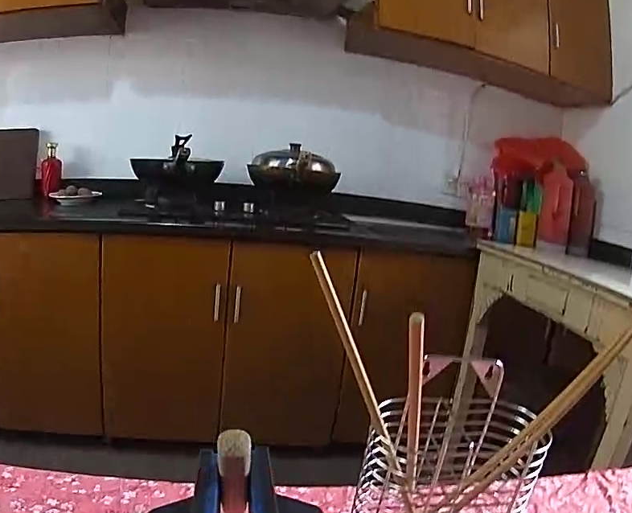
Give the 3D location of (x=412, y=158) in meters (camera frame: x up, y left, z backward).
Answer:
(0.413, -0.403, -2.017)

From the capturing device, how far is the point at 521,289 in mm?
1241

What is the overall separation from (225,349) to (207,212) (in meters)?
0.42

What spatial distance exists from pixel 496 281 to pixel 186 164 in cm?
97.2

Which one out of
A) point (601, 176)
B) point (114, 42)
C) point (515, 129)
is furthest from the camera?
point (515, 129)

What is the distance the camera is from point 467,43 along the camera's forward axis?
5.290 feet

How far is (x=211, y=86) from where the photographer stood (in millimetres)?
1807

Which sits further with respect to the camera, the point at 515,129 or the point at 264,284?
the point at 515,129

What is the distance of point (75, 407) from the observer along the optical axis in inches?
52.95

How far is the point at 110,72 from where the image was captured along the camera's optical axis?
171.4 cm

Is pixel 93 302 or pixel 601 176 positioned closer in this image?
pixel 93 302

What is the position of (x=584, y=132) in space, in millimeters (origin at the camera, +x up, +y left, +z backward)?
(604, -1232, -1990)

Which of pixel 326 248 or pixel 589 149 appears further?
pixel 589 149

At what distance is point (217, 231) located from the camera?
1.35 meters

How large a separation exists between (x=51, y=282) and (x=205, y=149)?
81.4 centimetres

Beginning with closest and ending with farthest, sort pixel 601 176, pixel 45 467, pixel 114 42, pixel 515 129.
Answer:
1. pixel 45 467
2. pixel 114 42
3. pixel 601 176
4. pixel 515 129

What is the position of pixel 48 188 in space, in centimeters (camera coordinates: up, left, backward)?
(28.3, 96.8, -163.9)

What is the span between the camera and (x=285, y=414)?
1494 mm

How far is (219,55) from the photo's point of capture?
1794 millimetres

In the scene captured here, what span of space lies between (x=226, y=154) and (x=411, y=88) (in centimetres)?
81.0

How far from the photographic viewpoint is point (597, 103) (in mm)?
1859

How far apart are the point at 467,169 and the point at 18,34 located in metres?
1.89

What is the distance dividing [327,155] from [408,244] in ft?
2.07
